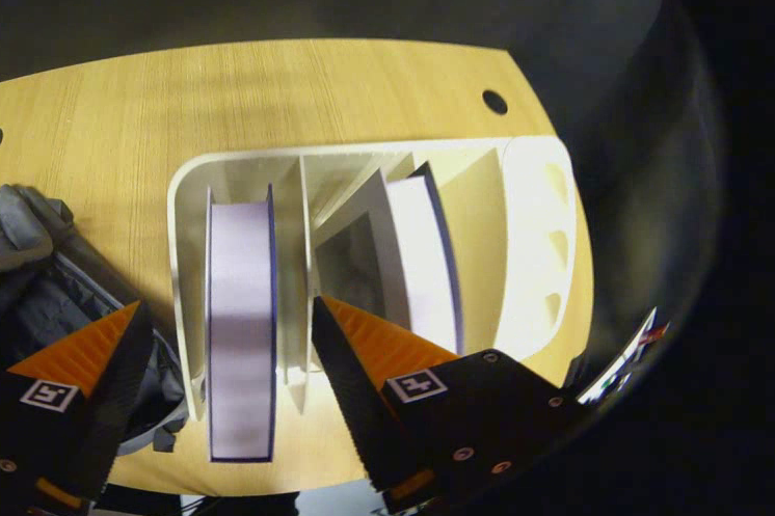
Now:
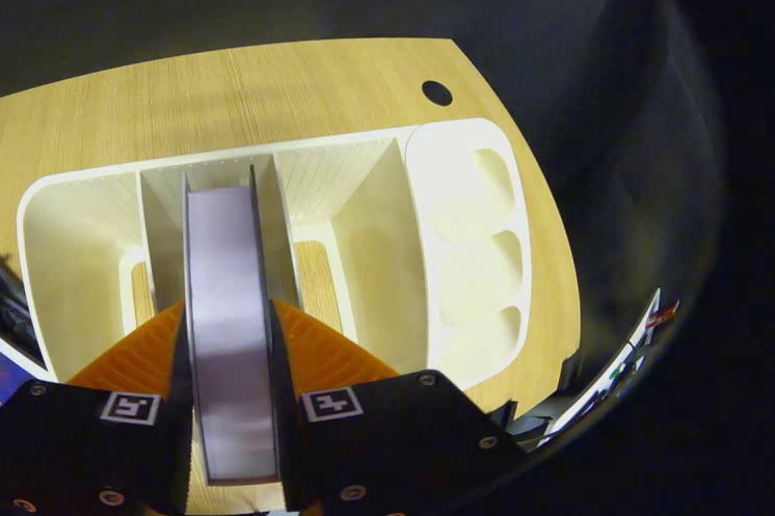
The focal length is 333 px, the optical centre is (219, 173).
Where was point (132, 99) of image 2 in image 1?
[219, 79]
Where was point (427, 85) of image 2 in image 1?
[487, 94]
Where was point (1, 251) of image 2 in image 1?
[76, 223]
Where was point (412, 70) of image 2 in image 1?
[474, 78]
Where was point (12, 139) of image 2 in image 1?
[88, 109]
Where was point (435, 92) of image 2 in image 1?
[494, 102]
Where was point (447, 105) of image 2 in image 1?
[503, 114]
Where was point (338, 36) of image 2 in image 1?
[410, 39]
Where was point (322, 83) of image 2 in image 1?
[397, 82]
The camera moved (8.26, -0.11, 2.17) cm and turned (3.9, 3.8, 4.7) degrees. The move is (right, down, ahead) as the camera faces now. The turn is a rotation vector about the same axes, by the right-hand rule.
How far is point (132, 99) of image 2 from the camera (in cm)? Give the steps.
Same point in image 1: (219, 79)
Lens distortion: too large to triangulate
Depth ≈ 46.0 cm
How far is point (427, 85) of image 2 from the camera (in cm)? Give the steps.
Same point in image 1: (487, 94)
Lens distortion: too large to triangulate
Depth ≈ 43.7 cm
